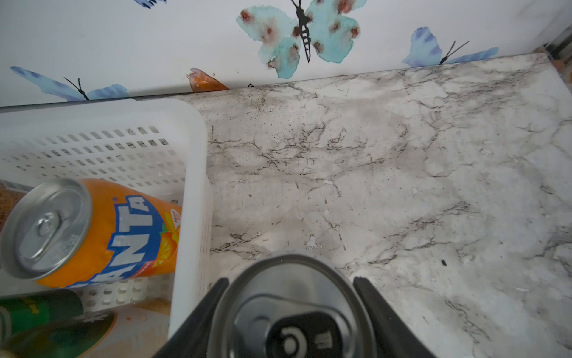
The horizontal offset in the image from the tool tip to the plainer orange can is 11.2 centimeters left.
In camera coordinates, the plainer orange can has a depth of 11.2 centimeters.
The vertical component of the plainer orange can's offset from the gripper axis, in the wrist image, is 1.3 centimeters up.
